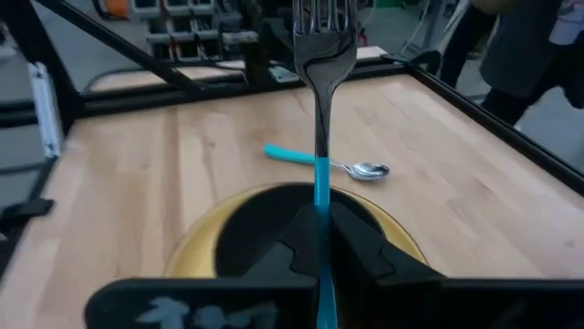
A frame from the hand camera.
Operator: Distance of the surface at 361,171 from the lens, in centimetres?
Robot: About 43 cm.
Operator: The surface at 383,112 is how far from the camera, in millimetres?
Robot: About 571 mm.
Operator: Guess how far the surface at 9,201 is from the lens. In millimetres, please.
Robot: About 393 mm.
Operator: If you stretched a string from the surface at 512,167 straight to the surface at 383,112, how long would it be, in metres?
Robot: About 0.23 m.
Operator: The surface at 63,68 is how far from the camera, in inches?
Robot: About 19 in.
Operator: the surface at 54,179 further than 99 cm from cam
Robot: No.
